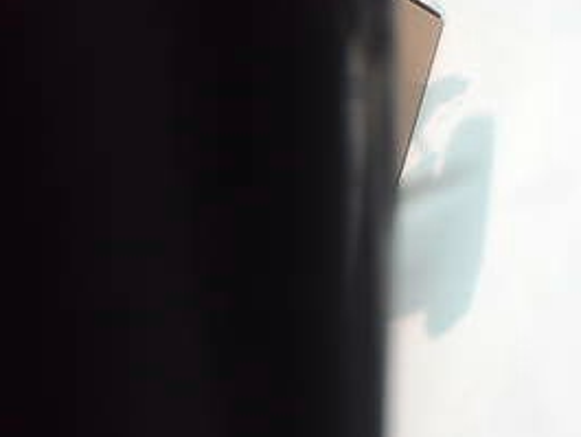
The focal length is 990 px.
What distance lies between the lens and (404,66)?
1.324 ft

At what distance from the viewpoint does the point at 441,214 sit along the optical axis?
0.35 meters

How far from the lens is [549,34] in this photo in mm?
335

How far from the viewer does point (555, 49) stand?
12.87 inches

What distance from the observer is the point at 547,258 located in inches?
11.18

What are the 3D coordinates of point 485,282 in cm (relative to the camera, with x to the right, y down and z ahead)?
(6.1, 2.0, 30.9)

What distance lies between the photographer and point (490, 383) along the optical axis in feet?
0.94

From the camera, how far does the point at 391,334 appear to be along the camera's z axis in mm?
350

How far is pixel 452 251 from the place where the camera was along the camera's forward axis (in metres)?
0.33

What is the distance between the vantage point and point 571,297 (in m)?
0.27
